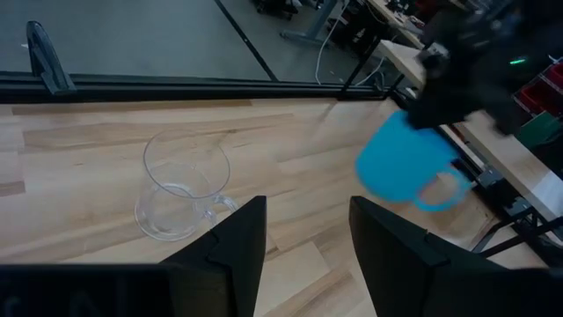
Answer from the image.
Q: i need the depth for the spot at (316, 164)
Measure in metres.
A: 0.46
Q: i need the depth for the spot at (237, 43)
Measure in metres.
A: 2.33
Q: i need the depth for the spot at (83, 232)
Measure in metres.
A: 0.25
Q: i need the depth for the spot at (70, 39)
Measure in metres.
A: 1.52
